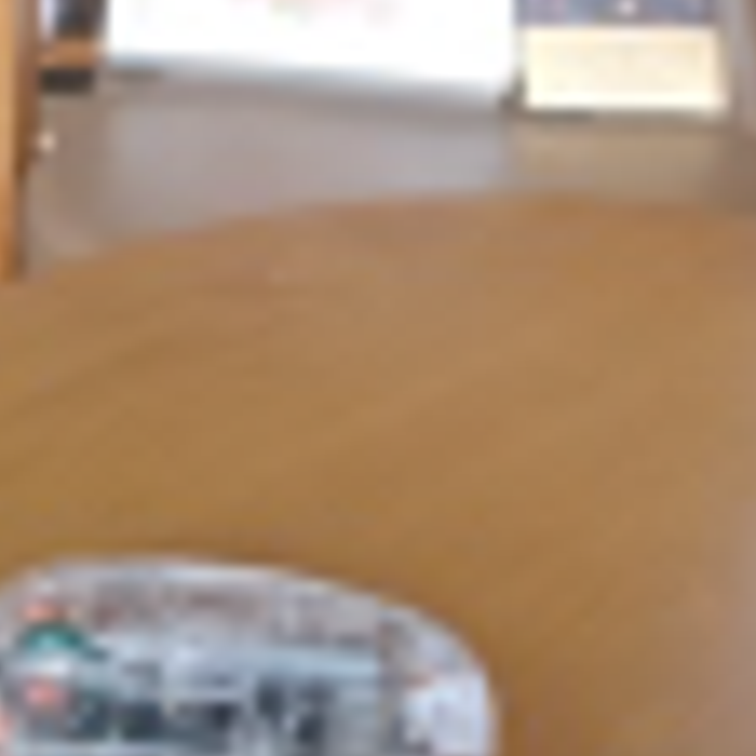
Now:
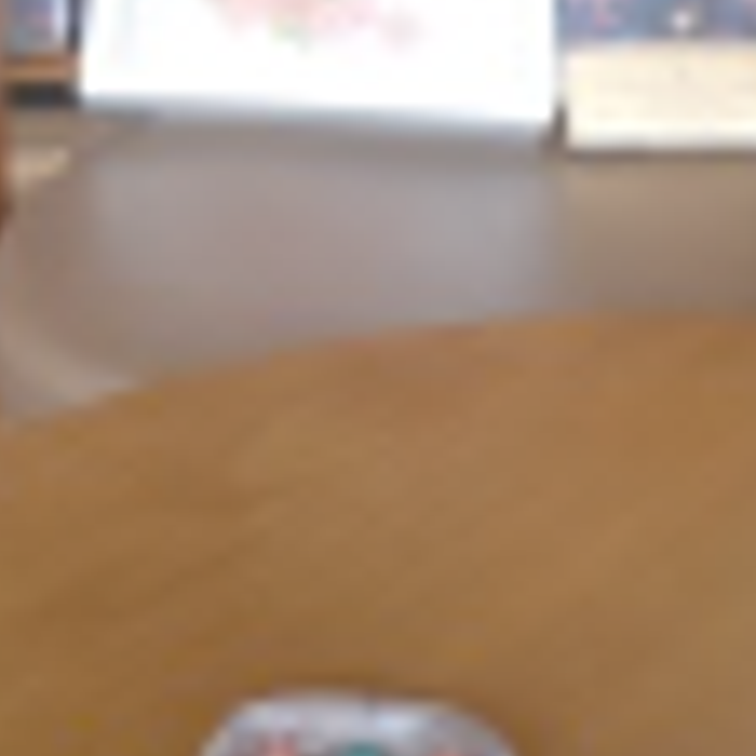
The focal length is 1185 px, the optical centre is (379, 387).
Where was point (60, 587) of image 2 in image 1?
[145, 342]
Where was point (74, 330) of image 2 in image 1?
[107, 232]
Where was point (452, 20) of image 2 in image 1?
out of view
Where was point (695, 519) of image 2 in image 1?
[608, 322]
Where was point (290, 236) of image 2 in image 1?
[286, 169]
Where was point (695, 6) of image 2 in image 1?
out of view
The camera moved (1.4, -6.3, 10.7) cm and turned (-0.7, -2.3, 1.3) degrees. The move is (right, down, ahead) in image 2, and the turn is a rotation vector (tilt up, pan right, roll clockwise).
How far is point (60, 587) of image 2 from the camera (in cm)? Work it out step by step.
Same point in image 1: (145, 342)
Lens distortion: too large to triangulate
Depth ≈ 26.3 cm
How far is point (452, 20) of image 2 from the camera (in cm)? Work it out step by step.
Same point in image 1: out of view, so can't triangulate
Depth ≈ 74.0 cm
